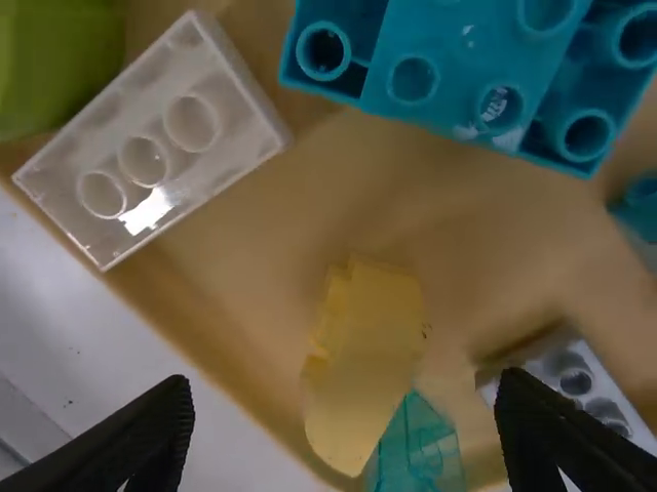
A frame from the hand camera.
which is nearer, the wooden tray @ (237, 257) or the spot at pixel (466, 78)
spot at pixel (466, 78)

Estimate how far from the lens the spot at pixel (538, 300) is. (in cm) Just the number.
11.7

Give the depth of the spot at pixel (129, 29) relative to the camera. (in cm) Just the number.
9.7

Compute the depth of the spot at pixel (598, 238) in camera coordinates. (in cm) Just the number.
10.6

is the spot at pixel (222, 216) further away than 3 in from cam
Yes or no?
yes

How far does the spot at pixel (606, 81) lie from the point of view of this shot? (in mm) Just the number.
73

